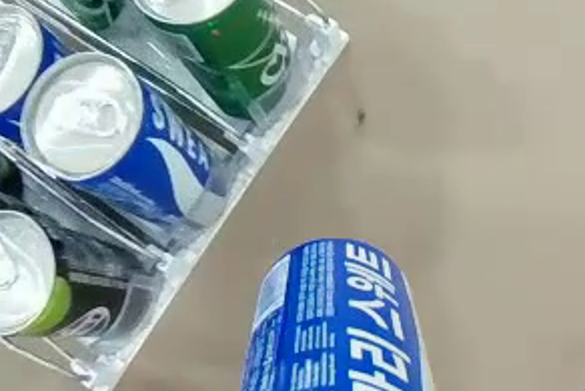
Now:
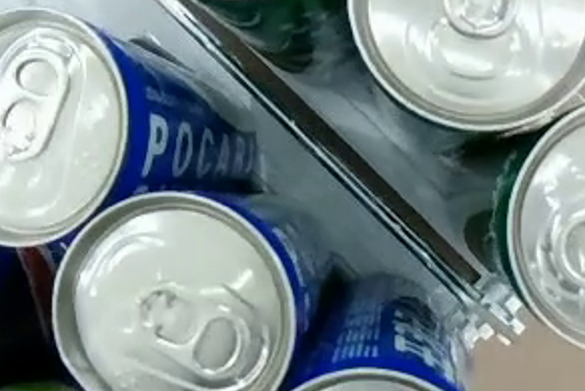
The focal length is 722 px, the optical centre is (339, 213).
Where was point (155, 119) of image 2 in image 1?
moved
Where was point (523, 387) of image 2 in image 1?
[288, 208]
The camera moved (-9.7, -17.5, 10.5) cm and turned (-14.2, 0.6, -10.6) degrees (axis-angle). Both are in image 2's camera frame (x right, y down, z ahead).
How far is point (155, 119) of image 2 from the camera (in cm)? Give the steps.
In image 1: it moved, so can't triangulate
Depth by eye: about 15.3 cm
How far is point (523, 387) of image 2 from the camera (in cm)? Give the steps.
In image 1: (288, 208)
Lens distortion: too large to triangulate
Depth by eye: about 27.9 cm
